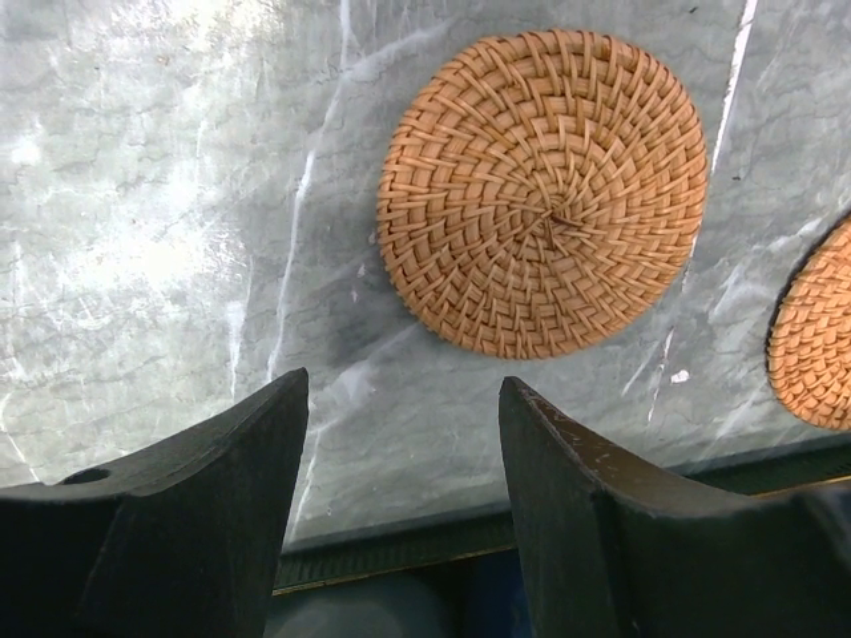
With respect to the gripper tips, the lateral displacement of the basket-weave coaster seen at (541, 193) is thirty-nine millimetres right.
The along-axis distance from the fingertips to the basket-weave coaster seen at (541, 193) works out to forty-two millimetres.
